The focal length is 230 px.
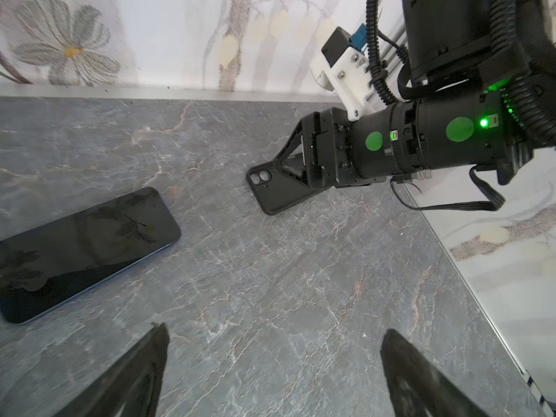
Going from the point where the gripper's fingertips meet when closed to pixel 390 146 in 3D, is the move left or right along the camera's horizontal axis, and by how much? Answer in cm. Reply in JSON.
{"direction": "right", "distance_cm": 9.2}

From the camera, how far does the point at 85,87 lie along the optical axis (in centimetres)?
31.6

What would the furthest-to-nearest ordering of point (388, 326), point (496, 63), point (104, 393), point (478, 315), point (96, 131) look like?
point (478, 315) > point (388, 326) > point (96, 131) > point (496, 63) > point (104, 393)

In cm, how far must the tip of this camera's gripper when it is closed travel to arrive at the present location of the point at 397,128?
17.0

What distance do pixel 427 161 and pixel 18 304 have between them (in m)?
0.34

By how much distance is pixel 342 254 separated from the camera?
35.8cm

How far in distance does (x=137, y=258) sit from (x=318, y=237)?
0.773 ft

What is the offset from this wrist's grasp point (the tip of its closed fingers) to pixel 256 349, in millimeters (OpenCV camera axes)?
(-21, 92, 159)

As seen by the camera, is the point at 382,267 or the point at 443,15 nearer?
the point at 443,15

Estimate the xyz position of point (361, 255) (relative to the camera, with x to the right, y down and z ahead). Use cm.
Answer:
(13.3, 6.9, 37.4)

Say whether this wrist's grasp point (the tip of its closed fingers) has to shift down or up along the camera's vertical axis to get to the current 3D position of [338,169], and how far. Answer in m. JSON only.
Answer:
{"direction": "up", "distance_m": 0.082}

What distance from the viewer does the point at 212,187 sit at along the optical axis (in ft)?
1.03

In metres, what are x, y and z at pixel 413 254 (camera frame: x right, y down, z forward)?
(0.244, 0.078, 0.426)

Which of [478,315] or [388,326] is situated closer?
[388,326]

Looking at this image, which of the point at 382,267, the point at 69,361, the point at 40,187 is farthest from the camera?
the point at 382,267

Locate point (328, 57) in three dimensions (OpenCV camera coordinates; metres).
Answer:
(0.051, -0.145, 0.238)

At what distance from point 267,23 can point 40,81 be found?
32.7 centimetres

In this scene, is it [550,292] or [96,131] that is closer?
[96,131]

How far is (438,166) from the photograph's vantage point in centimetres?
17.8

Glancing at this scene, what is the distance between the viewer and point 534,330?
18.13 inches

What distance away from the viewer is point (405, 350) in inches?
3.13

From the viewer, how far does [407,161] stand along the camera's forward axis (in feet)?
0.61

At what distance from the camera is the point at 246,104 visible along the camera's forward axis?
0.41 metres

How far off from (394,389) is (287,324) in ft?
0.68

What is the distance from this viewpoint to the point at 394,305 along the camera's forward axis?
14.09 inches

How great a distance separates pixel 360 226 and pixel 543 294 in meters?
0.38

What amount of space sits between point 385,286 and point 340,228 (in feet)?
0.35
